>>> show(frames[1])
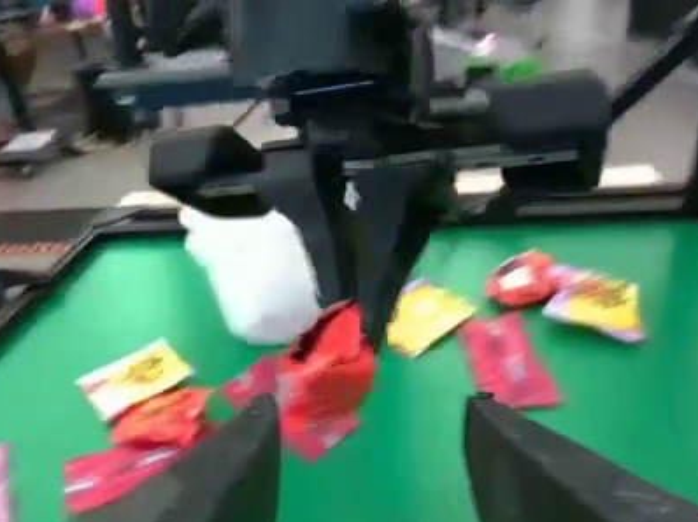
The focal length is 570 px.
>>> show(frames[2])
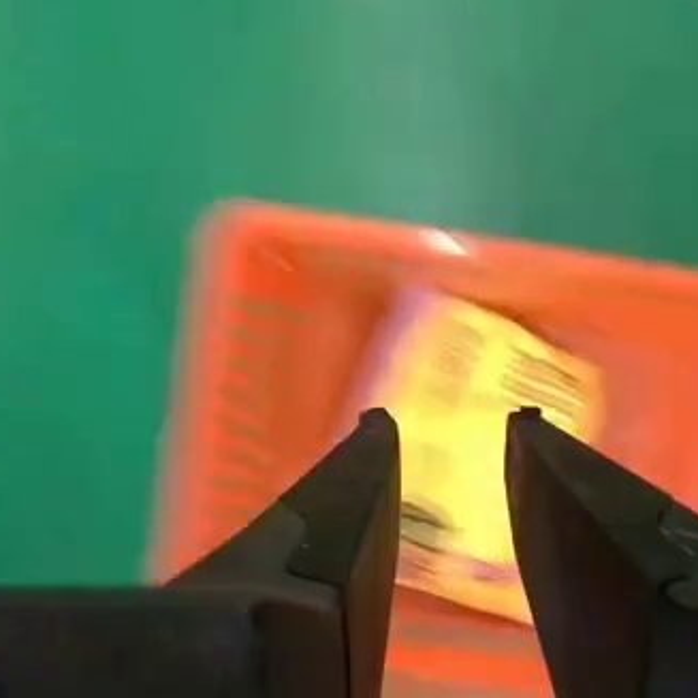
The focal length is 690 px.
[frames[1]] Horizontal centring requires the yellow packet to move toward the right.
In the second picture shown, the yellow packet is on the right.
